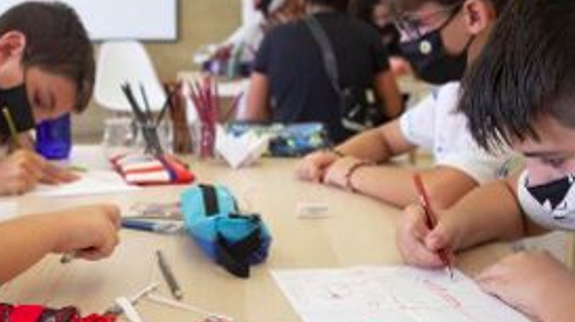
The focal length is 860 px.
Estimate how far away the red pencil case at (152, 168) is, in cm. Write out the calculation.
Opposite edges: (113, 169), (193, 170)
Actual size parallel to the image plane ~ 16.9 cm
Size in pixels = sqrt((193 - 113)**2 + (170 - 169)**2) = 80 px
Distance = focal length * actual size / size in pixels = 860 * 16.9 / 80 = 181.7 cm
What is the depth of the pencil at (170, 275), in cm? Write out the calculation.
Opposite edges: (155, 250), (180, 300)
Actual size parallel to the image plane ~ 7.0 cm
Size in pixels = sqrt((180 - 155)**2 + (300 - 250)**2) = 56 px
Distance = focal length * actual size / size in pixels = 860 * 7.0 / 56 = 107.5 cm
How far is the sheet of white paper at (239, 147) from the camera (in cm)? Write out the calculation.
Opposite edges: (214, 143), (269, 143)
Actual size parallel to the image plane ~ 12.5 cm
Size in pixels = 269 - 214 = 55 px
Distance = focal length * actual size / size in pixels = 860 * 12.5 / 55 = 195.5 cm
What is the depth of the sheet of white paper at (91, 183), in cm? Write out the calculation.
Opposite edges: (33, 194), (136, 187)
Actual size parallel to the image plane ~ 20.3 cm
Size in pixels = sqrt((136 - 33)**2 + (194 - 187)**2) = 103 px
Distance = focal length * actual size / size in pixels = 860 * 20.3 / 103 = 169.5 cm
